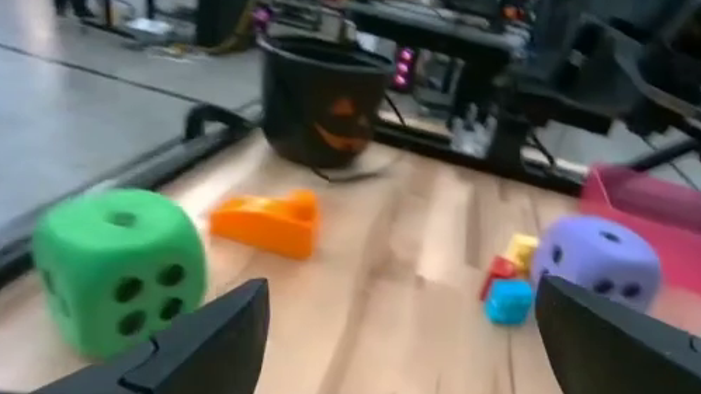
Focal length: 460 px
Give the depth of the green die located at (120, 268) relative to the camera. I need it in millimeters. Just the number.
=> 252
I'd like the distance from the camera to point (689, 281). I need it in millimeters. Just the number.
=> 479
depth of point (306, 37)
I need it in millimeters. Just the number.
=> 617
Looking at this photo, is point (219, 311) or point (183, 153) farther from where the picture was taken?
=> point (183, 153)
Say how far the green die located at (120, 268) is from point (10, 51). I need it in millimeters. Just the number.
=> 3871
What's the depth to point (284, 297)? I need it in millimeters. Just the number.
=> 356
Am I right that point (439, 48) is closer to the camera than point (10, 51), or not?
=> Yes
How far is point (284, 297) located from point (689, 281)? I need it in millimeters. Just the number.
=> 441
